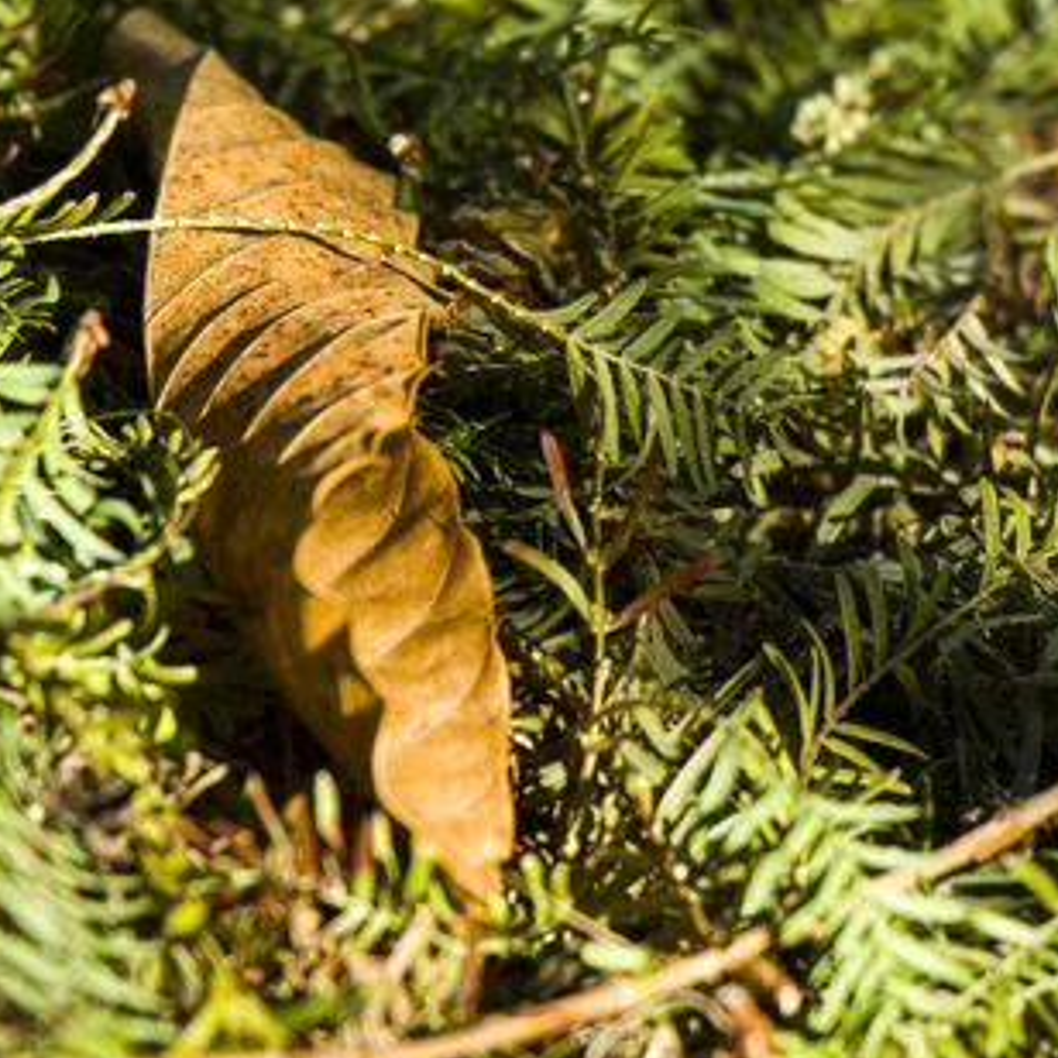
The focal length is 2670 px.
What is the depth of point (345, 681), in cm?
27.9
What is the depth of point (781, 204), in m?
0.36
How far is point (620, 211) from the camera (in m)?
0.35
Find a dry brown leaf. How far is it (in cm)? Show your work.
Pixel: (324, 451)
Opposite edges: (159, 18), (475, 891)
Size in pixels = sqrt((475 - 159)^2 + (891 - 18)^2) = 928 px
Actual size ≈ 10.2 cm
Depth = focal length * actual size / size in pixels = 2670 * 10.2 / 928 = 29.3 cm
